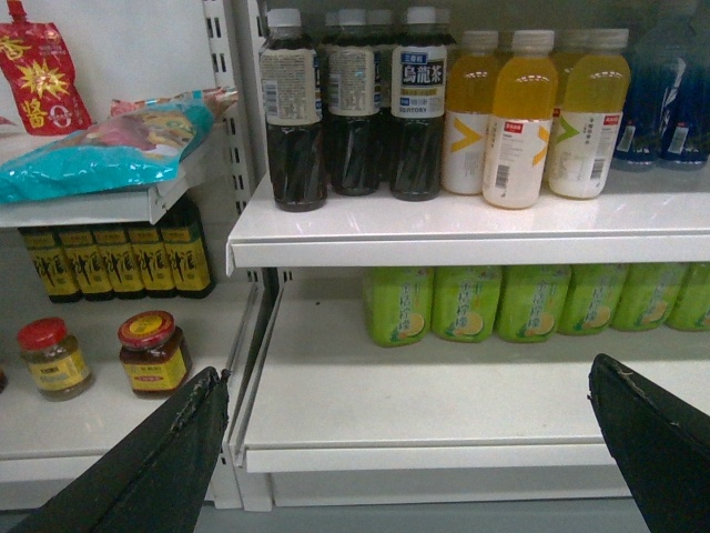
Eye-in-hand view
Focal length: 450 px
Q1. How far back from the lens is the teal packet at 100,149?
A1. 43.0 cm

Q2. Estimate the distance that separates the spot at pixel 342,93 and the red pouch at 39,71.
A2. 47.1 cm

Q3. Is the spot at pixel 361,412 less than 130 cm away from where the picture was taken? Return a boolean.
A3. true

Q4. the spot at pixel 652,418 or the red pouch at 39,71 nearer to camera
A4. the spot at pixel 652,418

